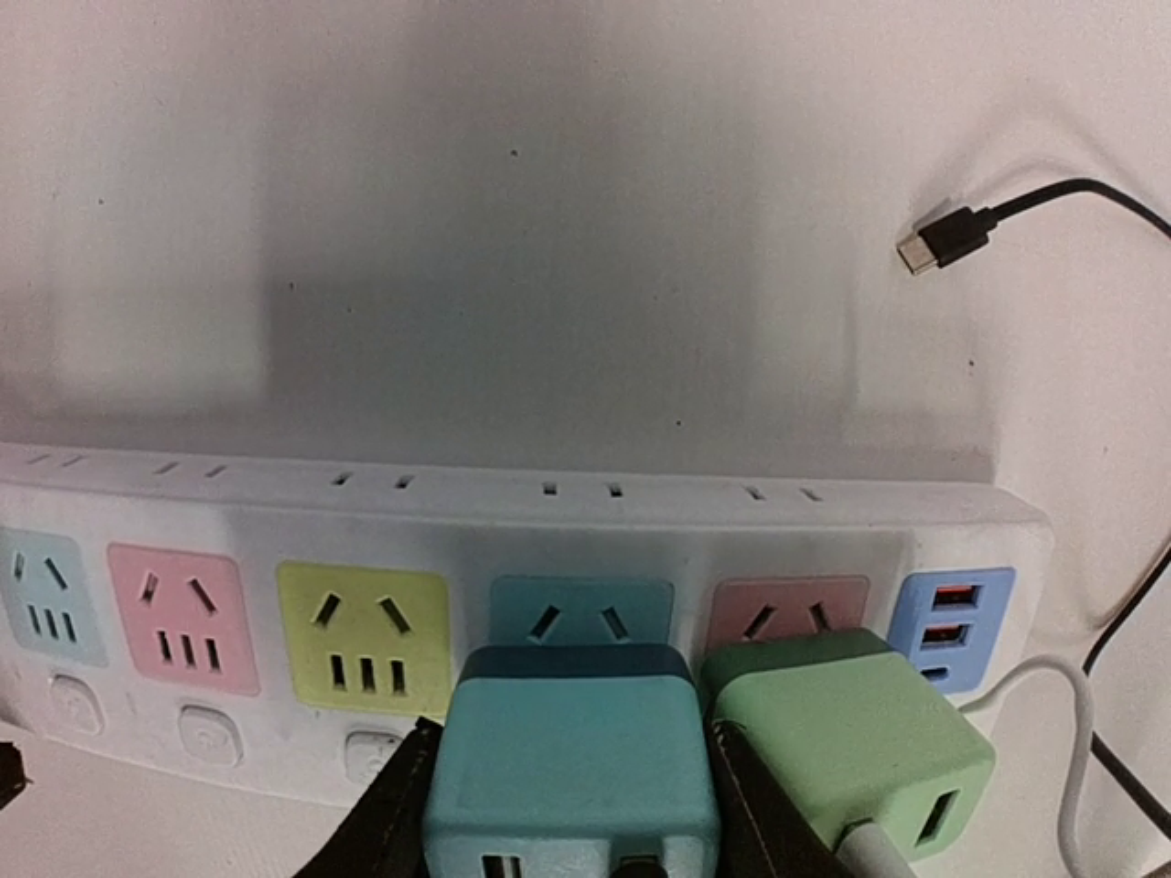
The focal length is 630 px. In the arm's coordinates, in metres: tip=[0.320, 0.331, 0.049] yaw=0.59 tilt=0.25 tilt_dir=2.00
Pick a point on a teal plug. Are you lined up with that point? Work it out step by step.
Teal plug: pixel (571, 770)
Spot straight below the gripper: (558, 612)
Gap right in the picture ≈ -0.001 m
Gap up in the picture ≈ 0.011 m, after correcting for the viewing angle (in raw pixels, the point is below the landing spot)
Picture right, in the arm's axes = (cos(yaw), sin(yaw)) = (cos(0.59), sin(0.59)) = (0.831, 0.556)
Picture up, in the arm's axes = (-sin(yaw), cos(yaw)) = (-0.556, 0.831)
Move = gap right × picture right + gap up × picture up = -0.001 × (0.831, 0.556) + 0.011 × (-0.556, 0.831) = (-0.007, 0.009) m
New position = tip + move = (0.320, 0.331) + (-0.007, 0.009) = (0.313, 0.340) m
Length of the move = √((-0.007)² + 0.009²) = 0.011 m
Lined up (within 0.02 m)? 0.011 < 0.02, so yes
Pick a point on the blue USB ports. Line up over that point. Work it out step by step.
Blue USB ports: pixel (948, 617)
Spot straight below the gripper: (558, 612)
Gap right in the picture ≈ 0.085 m
Gap up in the picture ≈ 0.006 m
Picture right, in the arm's axes = (cos(yaw), sin(yaw)) = (cos(0.59), sin(0.59)) = (0.831, 0.556)
Picture up, in the arm's axes = (-sin(yaw), cos(yaw)) = (-0.556, 0.831)
Move = gap right × picture right + gap up × picture up = 0.085 × (0.831, 0.556) + 0.006 × (-0.556, 0.831) = (0.067, 0.052) m
New position = tip + move = (0.320, 0.331) + (0.067, 0.052) = (0.387, 0.383) m
Length of the move = √(0.067² + 0.052²) = 0.085 m
Lined up before moving (within 0.02 m)? 0.085 ≥ 0.02, so no
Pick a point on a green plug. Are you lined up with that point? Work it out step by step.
Green plug: pixel (848, 732)
Spot straight below the gripper: (558, 612)
Gap right in the picture ≈ 0.043 m
Gap up in the picture ≈ 0.007 m, after correcting for the viewing angle (in raw pixels, the point is below the landing spot)
Picture right, in the arm's axes = (cos(yaw), sin(yaw)) = (cos(0.59), sin(0.59)) = (0.831, 0.556)
Picture up, in the arm's axes = (-sin(yaw), cos(yaw)) = (-0.556, 0.831)
Move = gap right × picture right + gap up × picture up = 0.043 × (0.831, 0.556) + 0.007 × (-0.556, 0.831) = (0.032, 0.030) m
New position = tip + move = (0.320, 0.331) + (0.032, 0.030) = (0.352, 0.361) m
Length of the move = √(0.032² + 0.030²) = 0.044 m
Lined up (within 0.02 m)? 0.044 ≥ 0.02, so no
